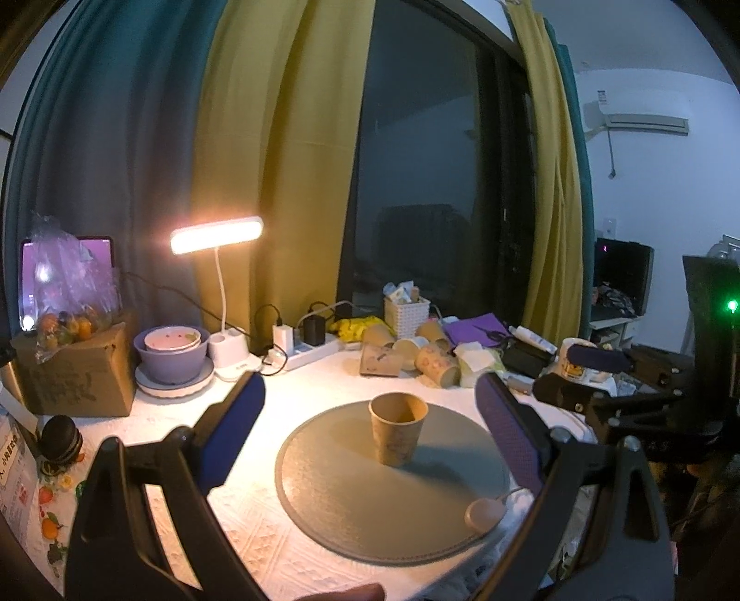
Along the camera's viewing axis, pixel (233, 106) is forty-one centimetres out.
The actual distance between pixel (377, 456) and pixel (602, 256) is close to two hundred three centimetres.
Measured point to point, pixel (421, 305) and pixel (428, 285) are forty centimetres apart.
